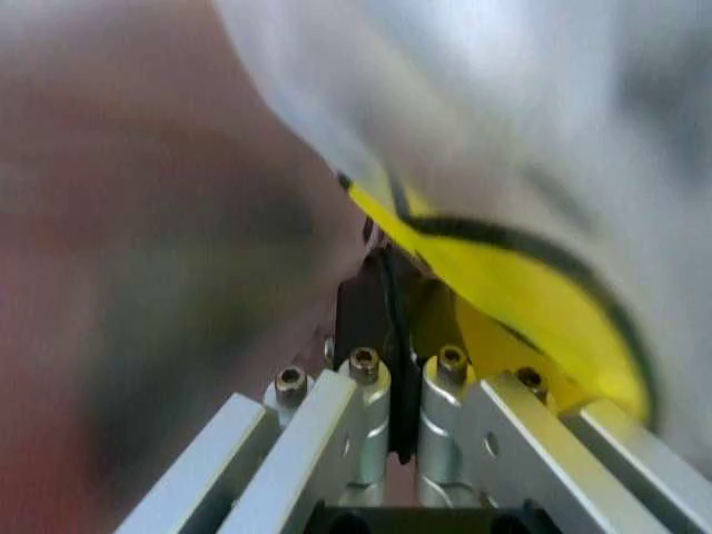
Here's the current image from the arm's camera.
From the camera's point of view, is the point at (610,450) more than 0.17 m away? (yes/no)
no

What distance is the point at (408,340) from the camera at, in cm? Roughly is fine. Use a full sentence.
Relative to the camera, the point at (408,340) sits at a depth of 10 cm.

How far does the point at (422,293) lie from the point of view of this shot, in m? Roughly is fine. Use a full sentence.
The range from the camera to the point at (422,293) is 0.12 m.

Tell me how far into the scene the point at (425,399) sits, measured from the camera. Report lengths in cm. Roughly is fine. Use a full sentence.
The point at (425,399) appears at a camera distance of 9 cm.

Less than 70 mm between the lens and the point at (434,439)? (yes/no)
no

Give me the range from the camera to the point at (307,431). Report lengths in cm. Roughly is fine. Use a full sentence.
The camera is separated from the point at (307,431) by 7 cm.

